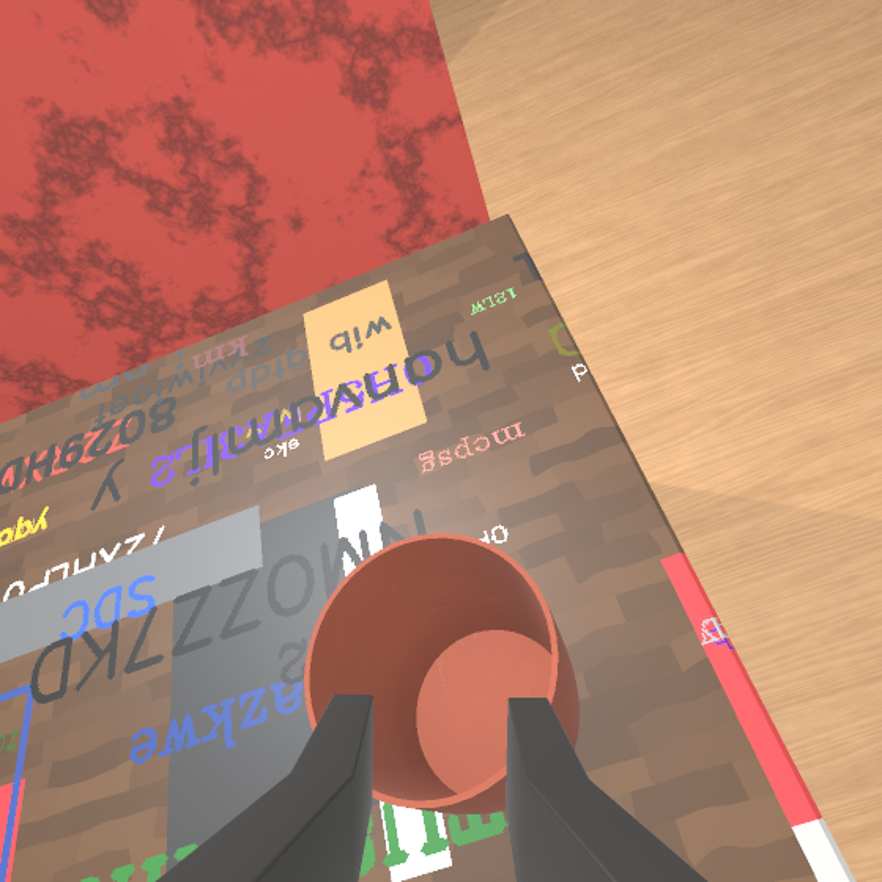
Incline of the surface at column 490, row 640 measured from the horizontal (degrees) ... 0
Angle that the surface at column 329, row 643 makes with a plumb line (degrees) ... 0
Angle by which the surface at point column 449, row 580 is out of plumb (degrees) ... 1
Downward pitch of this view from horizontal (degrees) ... 53
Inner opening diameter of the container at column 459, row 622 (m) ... 0.064
